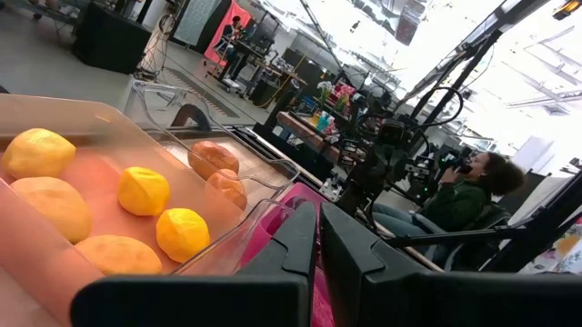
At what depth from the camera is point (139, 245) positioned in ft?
0.81

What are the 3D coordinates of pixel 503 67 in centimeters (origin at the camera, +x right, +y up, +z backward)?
(304.9, 142.8, -422.1)

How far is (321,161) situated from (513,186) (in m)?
1.17

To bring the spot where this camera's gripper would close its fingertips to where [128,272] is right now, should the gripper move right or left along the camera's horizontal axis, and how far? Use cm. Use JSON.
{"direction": "left", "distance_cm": 13.3}

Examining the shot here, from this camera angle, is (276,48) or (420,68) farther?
(276,48)

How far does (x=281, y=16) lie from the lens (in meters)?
5.23

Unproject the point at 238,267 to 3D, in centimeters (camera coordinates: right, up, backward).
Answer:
(-6.5, -12.2, -35.5)

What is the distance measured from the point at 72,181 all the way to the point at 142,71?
3991 mm

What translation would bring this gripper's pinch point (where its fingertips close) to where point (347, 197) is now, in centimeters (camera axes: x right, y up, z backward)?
(13.1, -6.2, -65.0)

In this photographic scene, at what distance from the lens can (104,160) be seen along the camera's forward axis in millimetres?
392

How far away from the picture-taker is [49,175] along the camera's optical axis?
29.6 cm

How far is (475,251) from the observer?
2016 mm

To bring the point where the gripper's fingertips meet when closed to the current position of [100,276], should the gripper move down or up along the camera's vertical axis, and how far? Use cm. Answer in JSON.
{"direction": "down", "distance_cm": 5.2}

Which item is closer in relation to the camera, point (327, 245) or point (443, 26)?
point (327, 245)

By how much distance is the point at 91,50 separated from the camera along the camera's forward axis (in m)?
2.94

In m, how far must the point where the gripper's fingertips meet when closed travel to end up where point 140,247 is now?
0.20

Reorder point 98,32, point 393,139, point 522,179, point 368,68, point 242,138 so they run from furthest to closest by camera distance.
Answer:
point 368,68 > point 98,32 > point 522,179 > point 242,138 > point 393,139

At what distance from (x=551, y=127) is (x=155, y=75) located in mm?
5675

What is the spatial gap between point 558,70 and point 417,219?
11.488ft

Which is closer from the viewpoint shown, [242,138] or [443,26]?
[242,138]

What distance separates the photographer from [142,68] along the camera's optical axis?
3794 mm

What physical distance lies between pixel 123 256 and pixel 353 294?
8.55 inches

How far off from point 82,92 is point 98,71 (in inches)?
28.49

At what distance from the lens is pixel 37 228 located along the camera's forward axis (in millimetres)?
193

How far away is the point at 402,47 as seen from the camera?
4.71m

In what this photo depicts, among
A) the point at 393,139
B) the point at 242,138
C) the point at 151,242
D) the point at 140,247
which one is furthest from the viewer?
the point at 242,138

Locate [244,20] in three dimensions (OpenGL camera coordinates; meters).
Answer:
(-0.876, 2.622, -5.268)
